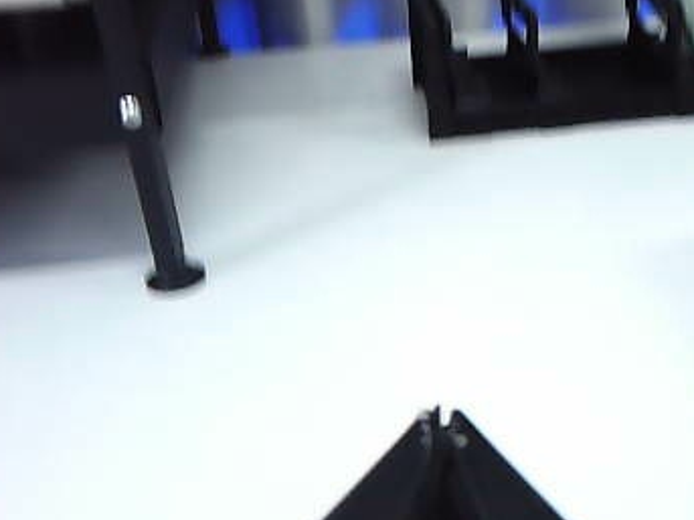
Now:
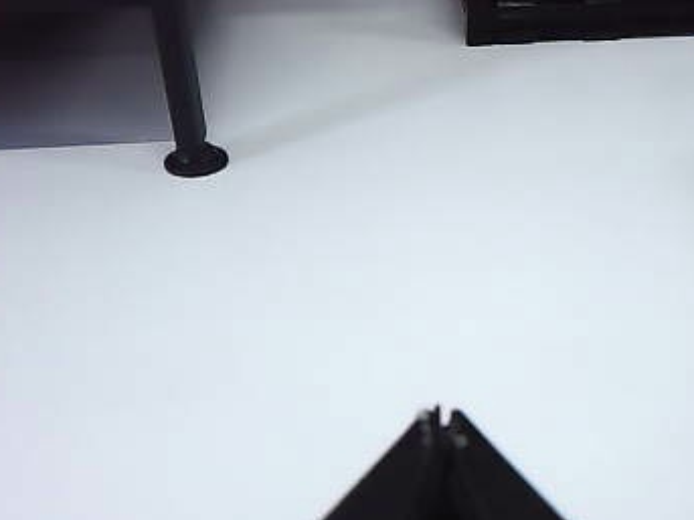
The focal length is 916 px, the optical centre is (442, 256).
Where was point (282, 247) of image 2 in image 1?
[259, 363]
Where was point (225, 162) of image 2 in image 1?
[204, 275]
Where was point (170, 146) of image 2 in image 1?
[151, 267]
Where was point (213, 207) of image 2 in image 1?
[194, 318]
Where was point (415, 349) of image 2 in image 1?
hidden
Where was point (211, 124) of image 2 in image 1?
[189, 240]
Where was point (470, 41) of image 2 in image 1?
[434, 135]
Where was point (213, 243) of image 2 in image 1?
[194, 362]
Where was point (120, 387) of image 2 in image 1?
[110, 516]
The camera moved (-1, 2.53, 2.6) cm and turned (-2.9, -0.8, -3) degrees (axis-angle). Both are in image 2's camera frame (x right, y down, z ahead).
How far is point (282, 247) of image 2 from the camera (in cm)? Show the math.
In image 1: (259, 363)
Lens distortion: small
With the camera's turn undone = (259, 363) rotated by (2.9, 0.8, 3) degrees = (269, 307)
Shift in y = 307 - 247 = 60 px
Pixels from centre = 307 - 256 = 51 px
Depth = (focal length * move down - pixels from centre * move ahead) / shift = (916 * 2.53 - 51 * 2.6) / 60 = (2317.48 - 132.6) / 60 = 2184.88 / 60 = 36.4 cm
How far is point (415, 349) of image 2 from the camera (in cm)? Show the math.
In image 1: hidden, so can't triangulate
Estimated depth ≈ 31.4 cm
